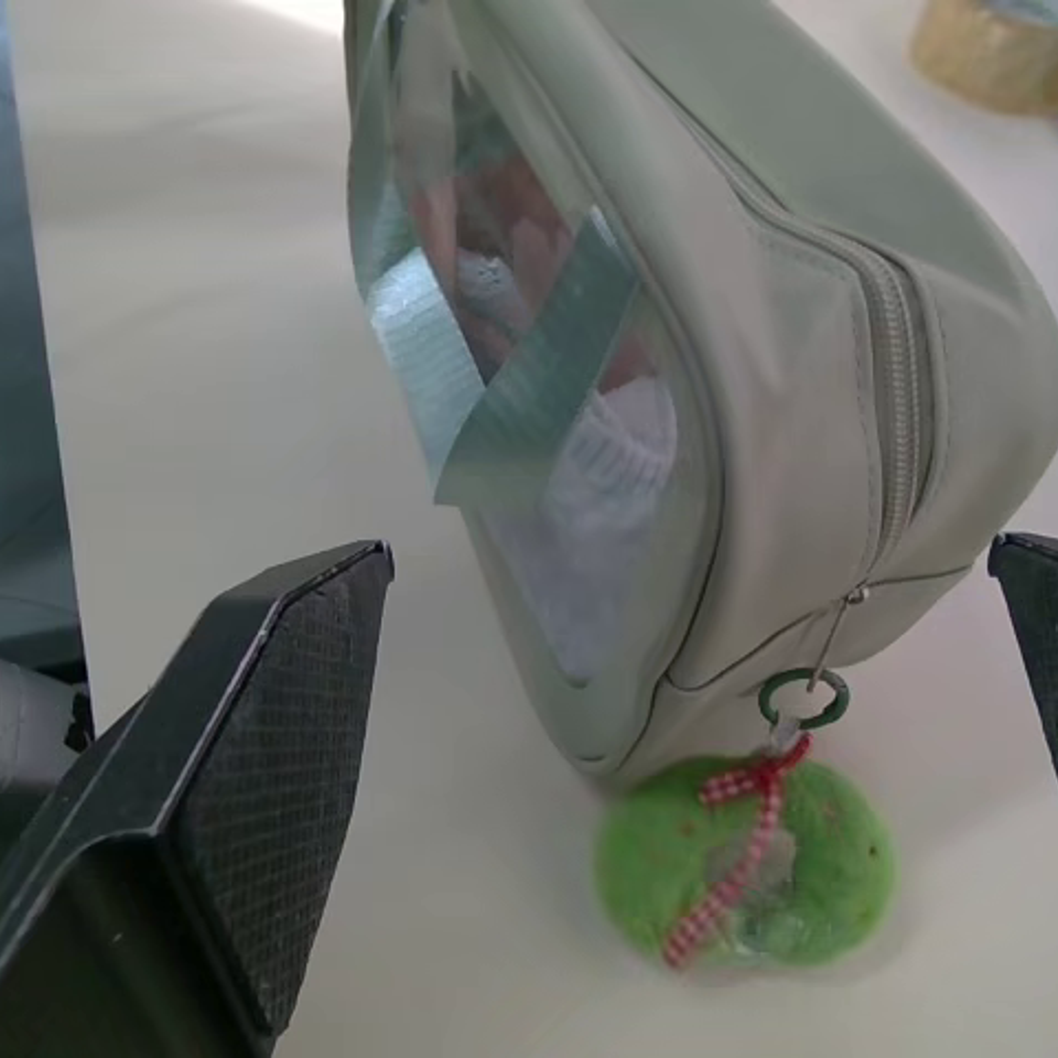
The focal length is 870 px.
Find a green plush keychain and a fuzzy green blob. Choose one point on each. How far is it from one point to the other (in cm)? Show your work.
Green plush keychain: at (759, 858), depth: about 22.9 cm
Fuzzy green blob: at (660, 838), depth: about 23.1 cm
Offset across the image: about 2.7 cm
Depth offset = 23.1 - 22.9 = 0.2 cm
Straight-line distance = sqrt(offset across the image^2 + depth offset^2) = sqrt(2.7^2 + 0.2^2) = 2.7 cm
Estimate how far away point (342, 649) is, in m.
0.09
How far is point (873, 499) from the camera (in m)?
0.15
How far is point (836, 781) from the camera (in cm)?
23.8
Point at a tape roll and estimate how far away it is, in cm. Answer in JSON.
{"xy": [1012, 56], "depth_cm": 51.2}
